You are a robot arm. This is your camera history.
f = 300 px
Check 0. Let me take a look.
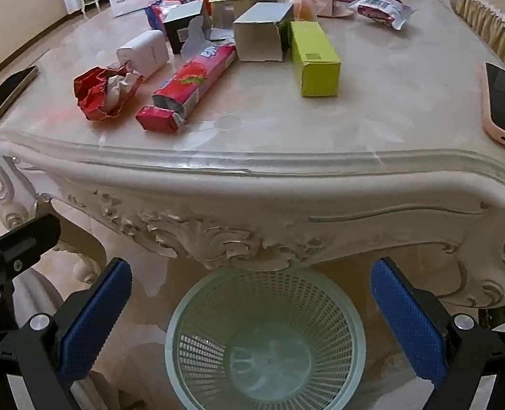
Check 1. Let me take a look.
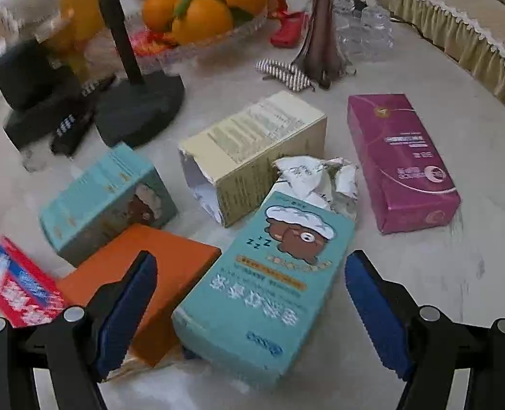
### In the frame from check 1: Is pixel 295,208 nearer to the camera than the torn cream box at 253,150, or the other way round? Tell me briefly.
Pixel 295,208 is nearer the lens.

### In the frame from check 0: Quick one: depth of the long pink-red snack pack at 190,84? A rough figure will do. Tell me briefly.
The camera is 19 centimetres from the long pink-red snack pack at 190,84.

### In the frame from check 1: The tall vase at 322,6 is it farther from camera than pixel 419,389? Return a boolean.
true

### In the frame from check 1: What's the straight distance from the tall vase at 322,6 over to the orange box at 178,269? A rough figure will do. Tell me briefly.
About 28 centimetres apart.

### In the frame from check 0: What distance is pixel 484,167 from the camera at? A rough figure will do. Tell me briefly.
About 16 centimetres from the camera.

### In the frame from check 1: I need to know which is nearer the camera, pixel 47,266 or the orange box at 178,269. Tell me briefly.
The orange box at 178,269 is nearer the lens.

